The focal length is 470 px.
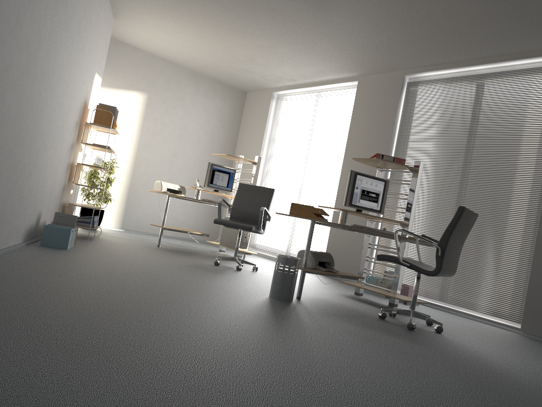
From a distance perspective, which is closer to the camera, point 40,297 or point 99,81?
point 40,297

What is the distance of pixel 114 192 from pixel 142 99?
1.61m

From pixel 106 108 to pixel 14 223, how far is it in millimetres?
2390

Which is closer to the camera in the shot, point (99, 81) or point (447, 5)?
point (447, 5)

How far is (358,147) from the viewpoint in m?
6.78

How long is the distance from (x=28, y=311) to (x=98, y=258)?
2114 millimetres

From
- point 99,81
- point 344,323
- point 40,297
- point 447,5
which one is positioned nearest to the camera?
point 40,297

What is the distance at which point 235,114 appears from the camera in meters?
9.03

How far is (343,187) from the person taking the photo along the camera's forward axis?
6.87 meters

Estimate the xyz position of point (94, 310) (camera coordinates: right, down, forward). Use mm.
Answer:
(-943, 570, 2507)

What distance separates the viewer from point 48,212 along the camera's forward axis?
5.00m

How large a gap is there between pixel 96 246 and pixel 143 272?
143cm

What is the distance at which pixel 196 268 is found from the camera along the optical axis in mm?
4899

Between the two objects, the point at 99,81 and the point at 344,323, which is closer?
the point at 344,323

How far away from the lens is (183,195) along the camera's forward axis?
22.0 ft

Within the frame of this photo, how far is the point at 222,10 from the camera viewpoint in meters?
5.62

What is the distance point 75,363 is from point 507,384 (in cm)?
228

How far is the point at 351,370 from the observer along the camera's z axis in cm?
231

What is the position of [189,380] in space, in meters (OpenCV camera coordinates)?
(-0.31, 0.67, 1.78)

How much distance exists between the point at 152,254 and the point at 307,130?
3670 millimetres

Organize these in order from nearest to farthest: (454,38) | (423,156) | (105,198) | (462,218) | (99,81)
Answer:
(462,218) < (454,38) < (423,156) < (99,81) < (105,198)

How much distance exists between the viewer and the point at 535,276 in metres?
4.73

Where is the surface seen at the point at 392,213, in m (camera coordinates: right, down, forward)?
(1.61, 0.14, 6.23)
